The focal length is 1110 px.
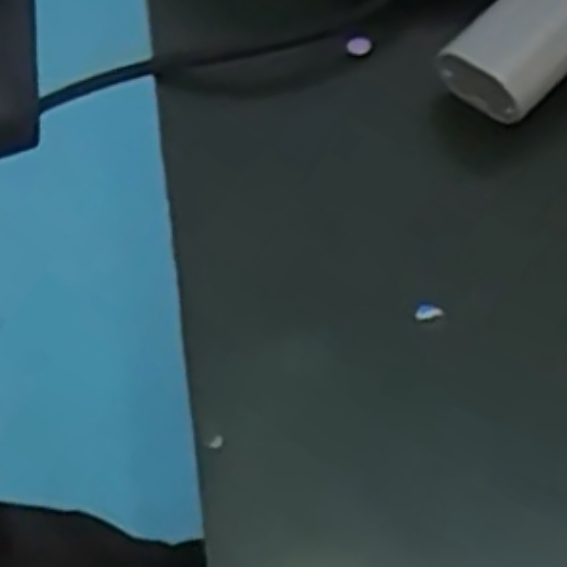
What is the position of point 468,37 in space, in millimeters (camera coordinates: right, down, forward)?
(56, -75, 339)

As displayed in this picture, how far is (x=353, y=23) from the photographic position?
1.259 feet

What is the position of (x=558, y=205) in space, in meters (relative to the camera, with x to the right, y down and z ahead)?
(0.081, -0.024, 0.339)

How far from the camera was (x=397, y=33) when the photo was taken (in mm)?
380

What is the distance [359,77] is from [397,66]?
0.044 feet

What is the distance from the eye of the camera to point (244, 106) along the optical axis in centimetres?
37.3

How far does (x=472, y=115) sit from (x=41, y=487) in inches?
12.00

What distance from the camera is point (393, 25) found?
382mm

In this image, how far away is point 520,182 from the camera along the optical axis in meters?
0.347

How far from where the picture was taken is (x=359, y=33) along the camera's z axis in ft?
1.253

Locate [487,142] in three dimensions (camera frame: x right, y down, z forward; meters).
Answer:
(0.065, -0.045, 0.359)

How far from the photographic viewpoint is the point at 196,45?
38.9 cm

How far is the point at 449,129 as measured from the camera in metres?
0.364

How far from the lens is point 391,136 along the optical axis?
36.3 centimetres
